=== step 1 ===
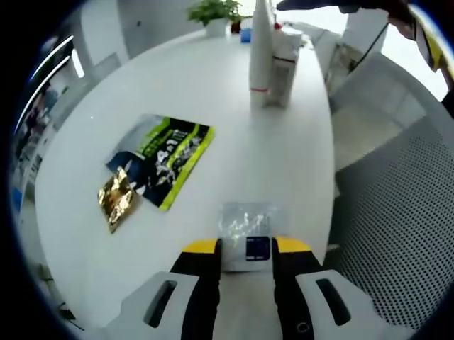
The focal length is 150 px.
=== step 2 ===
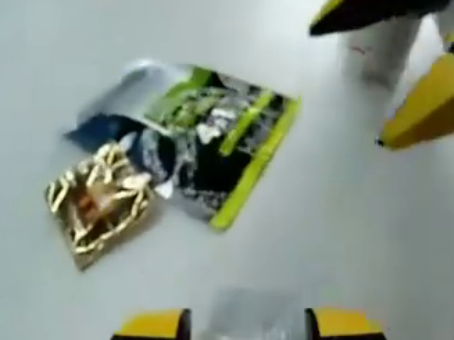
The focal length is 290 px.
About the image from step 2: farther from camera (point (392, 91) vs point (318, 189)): point (392, 91)
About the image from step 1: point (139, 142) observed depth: 18.0 centimetres
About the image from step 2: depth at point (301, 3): 35.0 centimetres
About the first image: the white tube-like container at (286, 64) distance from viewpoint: 14.5 centimetres
